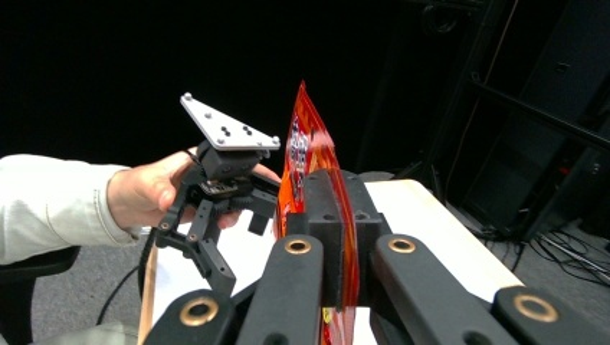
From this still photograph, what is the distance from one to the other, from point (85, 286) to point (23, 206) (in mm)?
1030

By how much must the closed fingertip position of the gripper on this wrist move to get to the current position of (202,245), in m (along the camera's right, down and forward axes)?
(-0.084, 0.047, 0.118)

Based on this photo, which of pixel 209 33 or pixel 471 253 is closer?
pixel 471 253

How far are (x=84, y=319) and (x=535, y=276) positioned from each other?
6.188 ft

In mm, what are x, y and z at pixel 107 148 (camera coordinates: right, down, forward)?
(-738, -89, 1163)

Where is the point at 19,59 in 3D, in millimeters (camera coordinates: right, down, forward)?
(-855, -339, 933)

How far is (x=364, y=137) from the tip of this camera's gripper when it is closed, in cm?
148.1

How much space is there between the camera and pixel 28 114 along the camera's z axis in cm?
101.9

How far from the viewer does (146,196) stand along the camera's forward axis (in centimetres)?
28.2

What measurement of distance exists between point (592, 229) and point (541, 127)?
0.918m

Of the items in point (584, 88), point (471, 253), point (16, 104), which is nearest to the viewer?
point (471, 253)

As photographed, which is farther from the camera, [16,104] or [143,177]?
[16,104]

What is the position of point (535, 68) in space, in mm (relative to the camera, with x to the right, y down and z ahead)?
(1027, -463, 1377)

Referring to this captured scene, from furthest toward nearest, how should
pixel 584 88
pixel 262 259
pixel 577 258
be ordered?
pixel 577 258 → pixel 584 88 → pixel 262 259

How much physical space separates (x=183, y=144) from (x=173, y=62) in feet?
1.057

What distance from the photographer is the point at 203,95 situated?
3.853ft

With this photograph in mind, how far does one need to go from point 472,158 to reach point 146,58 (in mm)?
1533

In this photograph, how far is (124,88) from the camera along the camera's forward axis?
1.069 metres

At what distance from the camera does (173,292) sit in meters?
0.409

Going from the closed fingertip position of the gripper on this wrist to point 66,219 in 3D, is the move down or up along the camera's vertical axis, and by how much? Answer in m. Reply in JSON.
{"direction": "down", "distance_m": 0.040}

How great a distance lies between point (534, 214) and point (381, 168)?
75.9 cm

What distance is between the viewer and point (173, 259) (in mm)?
454

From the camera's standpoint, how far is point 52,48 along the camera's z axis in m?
0.942

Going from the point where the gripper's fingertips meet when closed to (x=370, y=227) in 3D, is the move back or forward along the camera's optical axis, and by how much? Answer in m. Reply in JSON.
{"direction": "back", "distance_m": 0.033}

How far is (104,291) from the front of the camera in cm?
111.9

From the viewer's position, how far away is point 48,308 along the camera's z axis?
103.9cm

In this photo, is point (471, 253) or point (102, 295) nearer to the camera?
point (471, 253)
